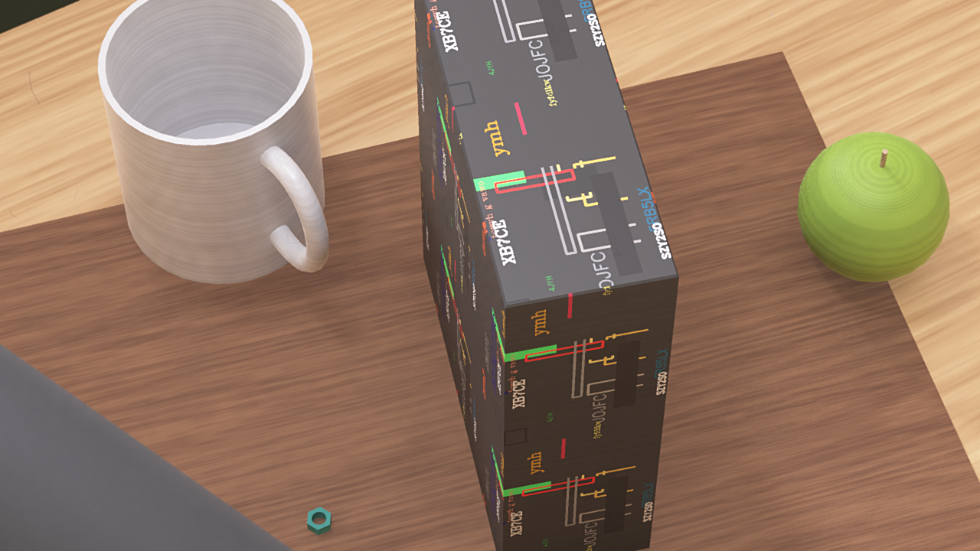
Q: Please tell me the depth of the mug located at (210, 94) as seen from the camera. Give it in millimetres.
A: I'd say 1189 millimeters.
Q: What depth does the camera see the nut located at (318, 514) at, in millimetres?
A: Somewhere near 1092 millimeters.
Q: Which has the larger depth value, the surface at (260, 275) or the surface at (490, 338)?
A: The surface at (260, 275) is deeper.
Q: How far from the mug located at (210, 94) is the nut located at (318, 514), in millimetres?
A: Estimated: 216 millimeters.
